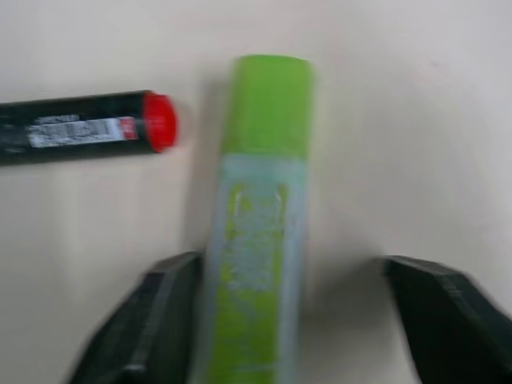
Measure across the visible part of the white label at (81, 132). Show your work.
Real size: about 3.1 cm
Edge pixels: (29, 137), (135, 127)
Size in pixels = sqrt((135 - 29)^2 + (137 - 127)^2) = 106 px
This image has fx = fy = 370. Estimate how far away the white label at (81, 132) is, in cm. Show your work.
Distance = focal length * real size / size in pixels = 370 * 3.1 / 106 = 10.8 cm
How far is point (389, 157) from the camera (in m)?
0.115
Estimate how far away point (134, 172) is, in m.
0.116
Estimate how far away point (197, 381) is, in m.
0.085
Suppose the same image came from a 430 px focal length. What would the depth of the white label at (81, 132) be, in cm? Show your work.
Distance = focal length * real size / size in pixels = 430 * 3.1 / 106 = 12.6 cm
